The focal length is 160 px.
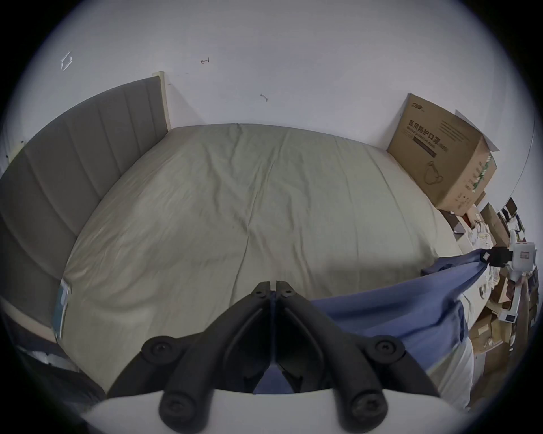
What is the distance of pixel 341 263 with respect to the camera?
1.032 feet

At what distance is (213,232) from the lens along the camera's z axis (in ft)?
1.09

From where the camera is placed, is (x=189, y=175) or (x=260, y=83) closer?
(x=189, y=175)

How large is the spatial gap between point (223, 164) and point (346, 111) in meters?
0.81

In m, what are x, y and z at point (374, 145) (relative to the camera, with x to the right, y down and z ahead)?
(0.734, -0.515, 0.925)

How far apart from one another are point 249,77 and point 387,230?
0.93m

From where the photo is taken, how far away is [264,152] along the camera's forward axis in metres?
0.58

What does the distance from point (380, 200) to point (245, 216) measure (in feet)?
1.51

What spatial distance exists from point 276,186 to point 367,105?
87.4 centimetres

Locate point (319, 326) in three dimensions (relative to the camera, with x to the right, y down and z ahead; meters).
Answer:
(0.022, 0.049, 0.060)

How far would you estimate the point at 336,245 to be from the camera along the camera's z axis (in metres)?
0.34

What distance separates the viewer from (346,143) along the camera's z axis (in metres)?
0.81

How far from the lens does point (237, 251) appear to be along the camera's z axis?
1.016ft

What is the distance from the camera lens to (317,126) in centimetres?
85.1

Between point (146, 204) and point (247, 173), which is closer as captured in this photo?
point (146, 204)

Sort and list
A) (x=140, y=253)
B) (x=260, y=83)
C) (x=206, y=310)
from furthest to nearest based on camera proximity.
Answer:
(x=260, y=83)
(x=140, y=253)
(x=206, y=310)

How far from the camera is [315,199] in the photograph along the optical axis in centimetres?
43.6

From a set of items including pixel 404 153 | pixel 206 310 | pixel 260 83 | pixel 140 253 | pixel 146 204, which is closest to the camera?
pixel 206 310

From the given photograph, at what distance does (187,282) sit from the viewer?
255 mm

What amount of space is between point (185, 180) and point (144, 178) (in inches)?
7.26

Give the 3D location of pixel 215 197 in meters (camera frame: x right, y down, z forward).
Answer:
(-0.148, -0.052, 0.400)

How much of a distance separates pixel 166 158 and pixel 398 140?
136.7 centimetres

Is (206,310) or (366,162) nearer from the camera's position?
(206,310)
